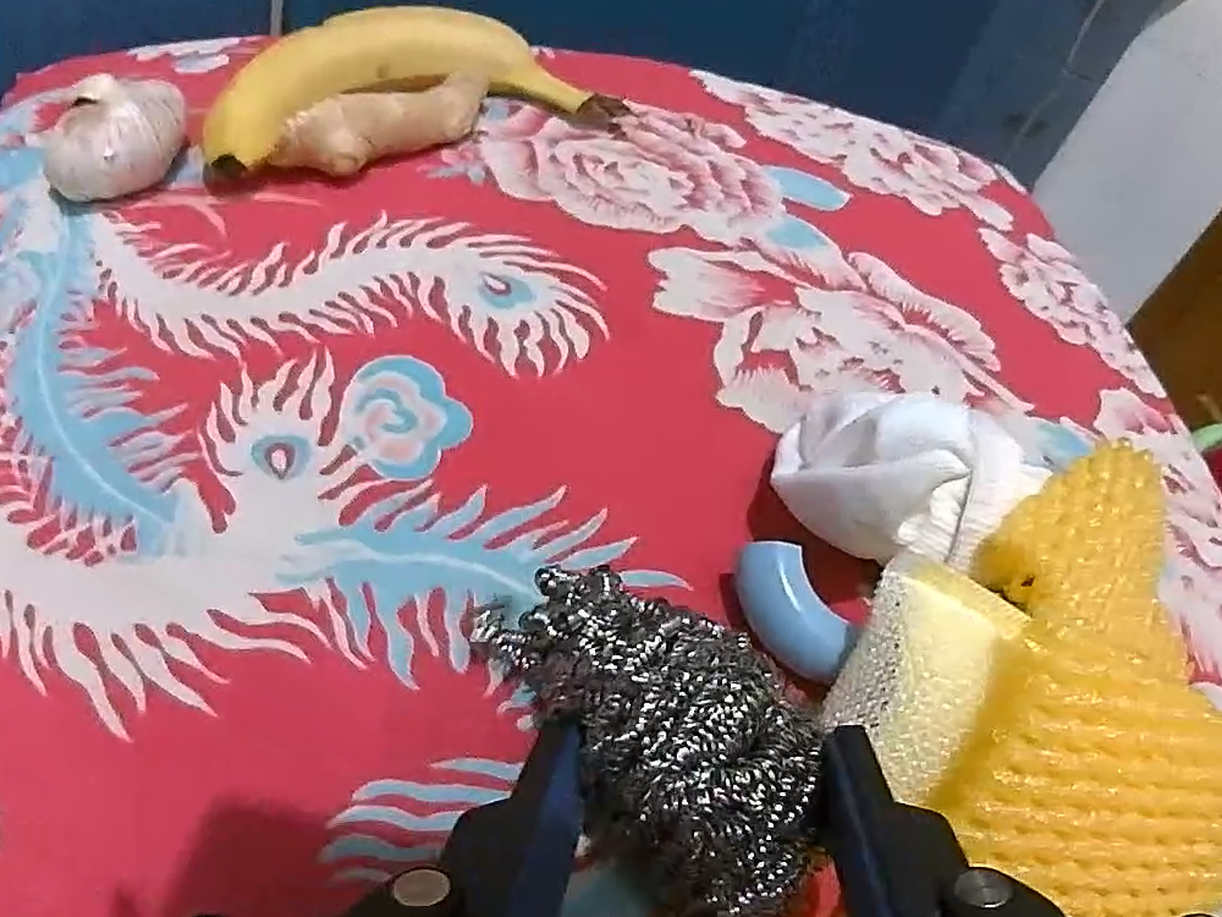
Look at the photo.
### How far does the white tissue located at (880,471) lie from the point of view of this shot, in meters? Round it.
0.14 meters

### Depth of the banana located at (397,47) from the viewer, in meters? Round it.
0.22 meters

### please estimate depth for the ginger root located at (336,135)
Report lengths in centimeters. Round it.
19 centimeters

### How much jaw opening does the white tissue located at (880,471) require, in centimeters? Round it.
4 centimeters

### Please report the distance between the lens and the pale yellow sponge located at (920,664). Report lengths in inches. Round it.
5 inches

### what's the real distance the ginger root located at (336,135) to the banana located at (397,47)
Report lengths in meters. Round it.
0.07 meters

